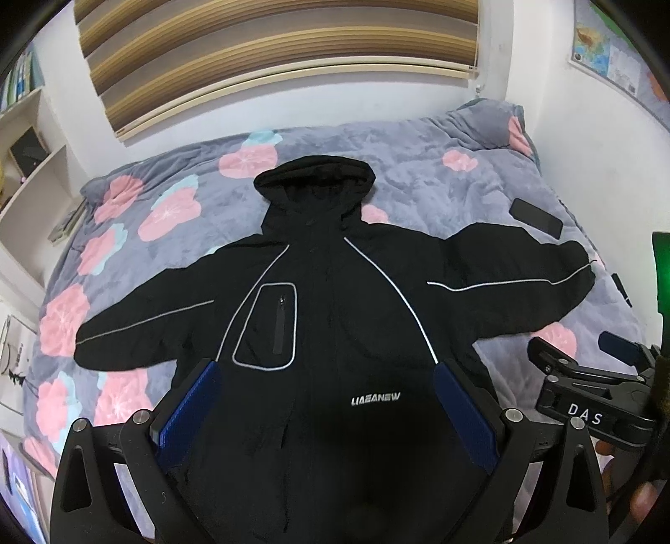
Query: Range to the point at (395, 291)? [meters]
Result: 0.431 m
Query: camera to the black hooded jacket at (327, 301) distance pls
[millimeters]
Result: 433 mm
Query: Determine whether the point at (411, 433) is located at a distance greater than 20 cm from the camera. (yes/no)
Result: yes
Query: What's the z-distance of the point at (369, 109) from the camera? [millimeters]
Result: 749 mm
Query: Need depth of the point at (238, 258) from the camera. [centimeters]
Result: 50.0 cm
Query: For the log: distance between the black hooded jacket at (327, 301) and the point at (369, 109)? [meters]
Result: 0.740 m
